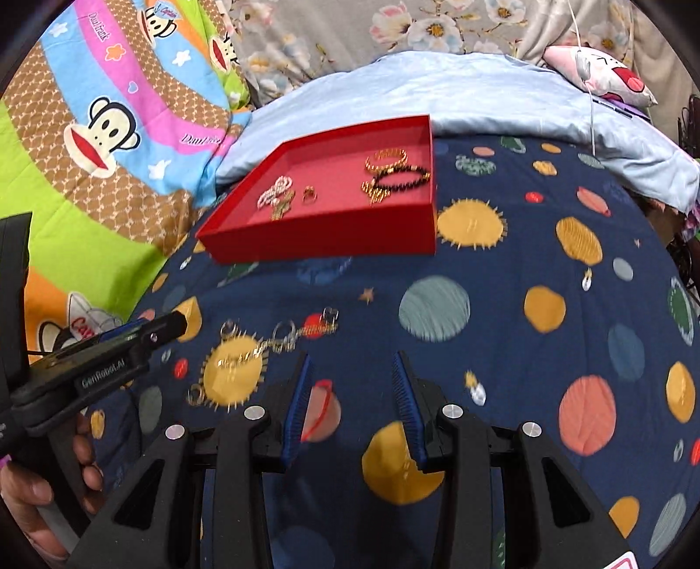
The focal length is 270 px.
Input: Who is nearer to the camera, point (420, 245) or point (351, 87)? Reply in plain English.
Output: Between point (351, 87) and point (420, 245), the nearer to the camera turns out to be point (420, 245).
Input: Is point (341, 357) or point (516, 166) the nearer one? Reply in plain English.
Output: In the depth comparison of point (341, 357) and point (516, 166), the closer one is point (341, 357).
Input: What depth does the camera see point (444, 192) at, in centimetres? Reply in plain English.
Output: The scene depth at point (444, 192) is 25.5 cm.
